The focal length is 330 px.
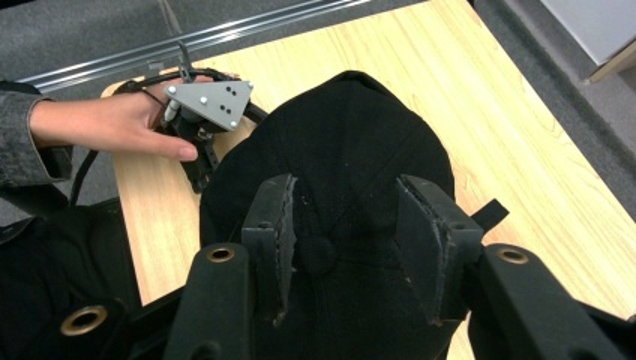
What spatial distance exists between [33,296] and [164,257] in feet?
0.509

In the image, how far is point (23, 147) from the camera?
31.9 cm

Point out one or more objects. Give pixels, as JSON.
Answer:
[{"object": "cap", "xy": [338, 203]}]

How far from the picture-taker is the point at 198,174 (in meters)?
0.348

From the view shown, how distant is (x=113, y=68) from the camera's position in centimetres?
118.1

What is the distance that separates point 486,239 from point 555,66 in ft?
4.193

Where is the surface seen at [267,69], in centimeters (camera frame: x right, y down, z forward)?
(-7.4, -16.3, 48.2)

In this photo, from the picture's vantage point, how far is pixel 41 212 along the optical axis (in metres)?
0.551

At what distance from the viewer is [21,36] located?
1218mm

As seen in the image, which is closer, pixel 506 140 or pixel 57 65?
pixel 506 140

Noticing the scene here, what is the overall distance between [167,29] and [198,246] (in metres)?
1.199

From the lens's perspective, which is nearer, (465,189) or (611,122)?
(465,189)

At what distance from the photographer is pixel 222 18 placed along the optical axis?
1.303 m

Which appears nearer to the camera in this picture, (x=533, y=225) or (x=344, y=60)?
(x=533, y=225)

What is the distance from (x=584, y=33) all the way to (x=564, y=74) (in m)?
0.150

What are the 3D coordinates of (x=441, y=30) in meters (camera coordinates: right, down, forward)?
(0.203, -0.243, 0.530)

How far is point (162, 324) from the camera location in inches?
2.48

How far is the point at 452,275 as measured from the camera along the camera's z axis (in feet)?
0.240
